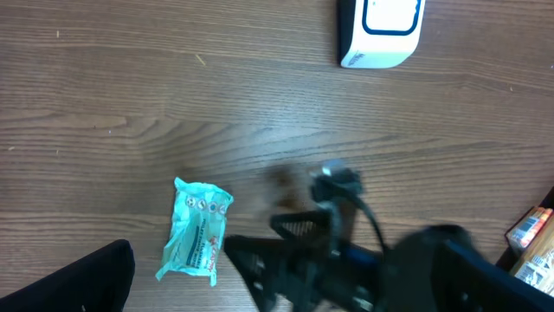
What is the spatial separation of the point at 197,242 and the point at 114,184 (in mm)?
130

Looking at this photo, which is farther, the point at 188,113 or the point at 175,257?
the point at 188,113

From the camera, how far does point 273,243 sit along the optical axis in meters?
0.240

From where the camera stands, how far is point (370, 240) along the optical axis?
40.7 cm

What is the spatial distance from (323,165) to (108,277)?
0.336 metres

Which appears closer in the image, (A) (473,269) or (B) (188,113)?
(A) (473,269)

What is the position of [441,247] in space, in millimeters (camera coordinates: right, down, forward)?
(50, 28, 85)

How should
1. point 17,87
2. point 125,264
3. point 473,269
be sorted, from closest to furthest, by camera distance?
1. point 473,269
2. point 125,264
3. point 17,87

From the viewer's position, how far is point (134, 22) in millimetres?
359

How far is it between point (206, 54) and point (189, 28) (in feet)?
0.133

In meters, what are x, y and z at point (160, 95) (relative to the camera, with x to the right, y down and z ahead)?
(-0.153, -0.079, 0.364)

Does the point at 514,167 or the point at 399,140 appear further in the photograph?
the point at 514,167

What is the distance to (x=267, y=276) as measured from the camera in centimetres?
23.6

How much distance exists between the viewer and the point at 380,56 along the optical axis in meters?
0.366

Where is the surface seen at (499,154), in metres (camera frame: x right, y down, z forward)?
(0.349, -0.004, 0.440)

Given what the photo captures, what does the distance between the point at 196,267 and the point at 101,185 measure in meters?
0.158

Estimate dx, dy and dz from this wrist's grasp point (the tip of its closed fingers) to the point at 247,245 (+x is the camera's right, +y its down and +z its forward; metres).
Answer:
(-0.028, 0.047, 0.162)

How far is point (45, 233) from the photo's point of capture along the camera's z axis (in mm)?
343

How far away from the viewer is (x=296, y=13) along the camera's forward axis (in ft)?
1.283

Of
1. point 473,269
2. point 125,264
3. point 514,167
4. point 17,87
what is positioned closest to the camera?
point 473,269

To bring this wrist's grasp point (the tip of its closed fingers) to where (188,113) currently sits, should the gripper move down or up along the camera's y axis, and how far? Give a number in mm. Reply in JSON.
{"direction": "up", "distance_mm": 91}

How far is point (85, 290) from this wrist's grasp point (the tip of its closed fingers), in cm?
5.4

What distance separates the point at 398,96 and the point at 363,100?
5.6 centimetres

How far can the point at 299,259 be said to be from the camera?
0.225m

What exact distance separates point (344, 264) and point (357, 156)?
0.205 meters

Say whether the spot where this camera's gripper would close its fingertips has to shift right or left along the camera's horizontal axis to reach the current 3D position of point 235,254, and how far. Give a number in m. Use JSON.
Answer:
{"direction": "left", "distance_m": 0.040}

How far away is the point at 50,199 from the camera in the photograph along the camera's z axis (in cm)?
34.4
